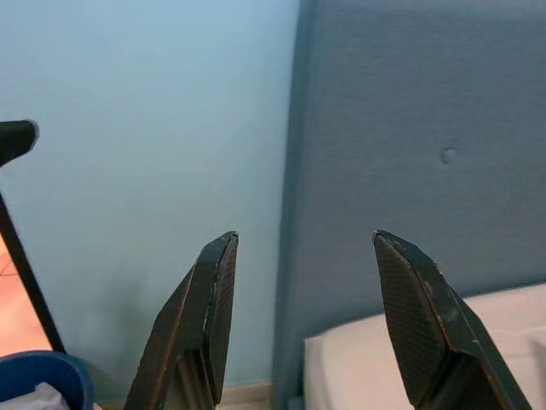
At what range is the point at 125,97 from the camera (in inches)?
16.35

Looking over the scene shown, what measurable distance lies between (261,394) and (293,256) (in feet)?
1.625

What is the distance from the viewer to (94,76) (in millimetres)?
396

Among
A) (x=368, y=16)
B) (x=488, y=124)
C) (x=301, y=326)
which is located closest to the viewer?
(x=368, y=16)

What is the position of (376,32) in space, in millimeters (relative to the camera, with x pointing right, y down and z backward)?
(117, -190, -390)

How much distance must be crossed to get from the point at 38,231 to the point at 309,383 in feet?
1.500

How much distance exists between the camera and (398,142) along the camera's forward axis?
458mm

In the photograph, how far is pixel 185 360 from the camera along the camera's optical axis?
6.7 centimetres

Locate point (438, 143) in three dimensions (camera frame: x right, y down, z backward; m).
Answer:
(0.226, -0.078, -0.469)

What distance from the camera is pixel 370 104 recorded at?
1.406 ft

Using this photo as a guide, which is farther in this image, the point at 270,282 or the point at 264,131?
the point at 270,282

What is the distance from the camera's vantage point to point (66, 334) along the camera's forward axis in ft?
2.091

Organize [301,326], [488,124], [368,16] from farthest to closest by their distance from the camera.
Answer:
1. [301,326]
2. [488,124]
3. [368,16]

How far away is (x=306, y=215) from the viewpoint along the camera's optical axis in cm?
48.9

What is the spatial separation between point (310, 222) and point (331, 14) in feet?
0.864

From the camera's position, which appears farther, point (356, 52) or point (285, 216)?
point (285, 216)

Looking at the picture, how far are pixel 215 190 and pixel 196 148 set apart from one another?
0.226ft

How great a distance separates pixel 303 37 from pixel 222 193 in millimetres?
234

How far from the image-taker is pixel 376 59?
1.328 feet

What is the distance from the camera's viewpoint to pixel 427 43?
406 mm

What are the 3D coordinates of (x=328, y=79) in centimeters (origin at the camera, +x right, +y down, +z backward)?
(6.5, -14.3, -40.7)

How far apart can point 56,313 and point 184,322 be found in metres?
0.673

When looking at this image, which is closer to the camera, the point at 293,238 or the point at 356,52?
the point at 356,52
